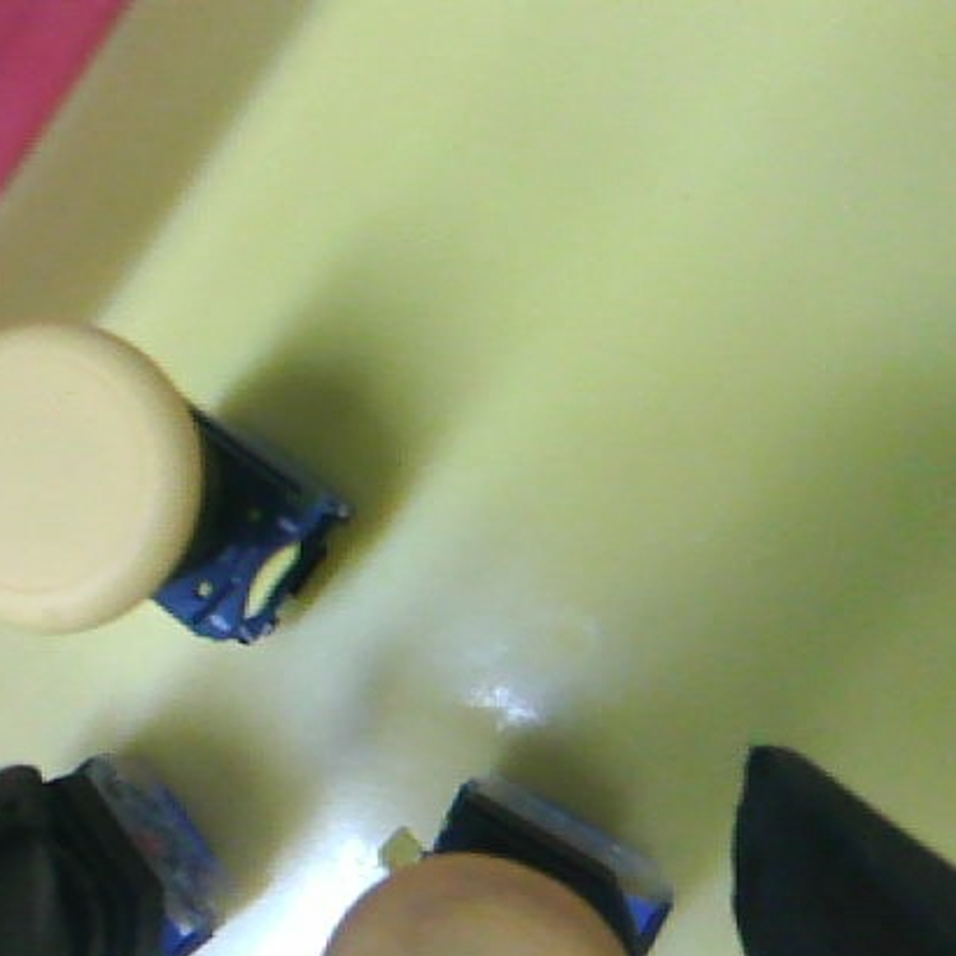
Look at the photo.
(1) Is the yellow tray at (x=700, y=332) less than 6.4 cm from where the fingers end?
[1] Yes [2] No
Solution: 2
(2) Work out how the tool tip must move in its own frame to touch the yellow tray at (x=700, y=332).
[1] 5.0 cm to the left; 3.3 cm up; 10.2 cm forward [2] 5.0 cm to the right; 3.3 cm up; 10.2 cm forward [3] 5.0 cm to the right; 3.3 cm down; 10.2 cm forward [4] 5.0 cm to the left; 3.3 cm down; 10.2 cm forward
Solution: 2
